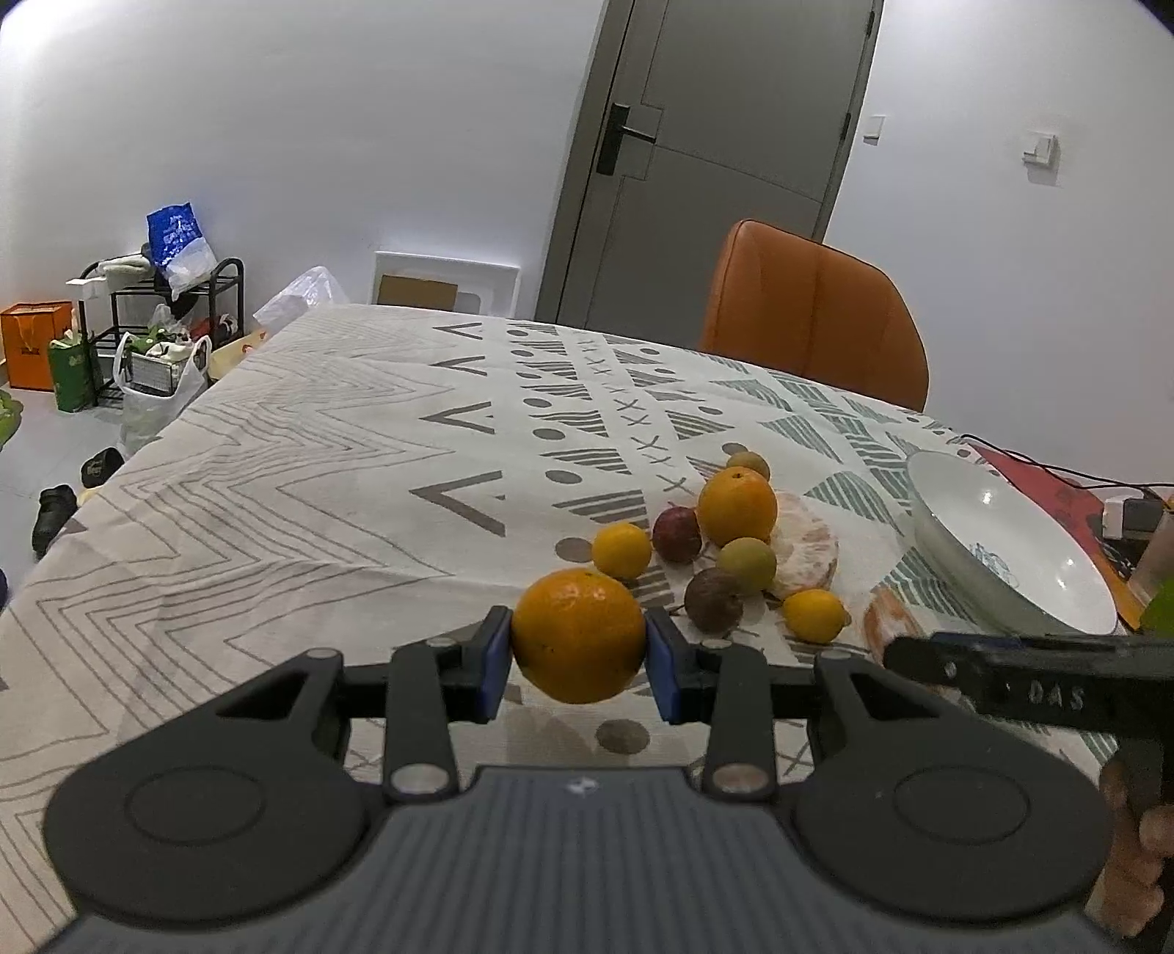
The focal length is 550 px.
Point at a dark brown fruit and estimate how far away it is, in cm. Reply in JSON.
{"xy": [711, 594], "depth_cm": 20.9}
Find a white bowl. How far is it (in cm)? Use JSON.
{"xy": [992, 538], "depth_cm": 34.3}
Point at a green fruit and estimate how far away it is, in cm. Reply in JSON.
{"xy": [743, 558], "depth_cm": 23.4}
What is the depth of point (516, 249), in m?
1.563
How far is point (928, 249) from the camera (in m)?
1.127
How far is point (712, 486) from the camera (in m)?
0.265
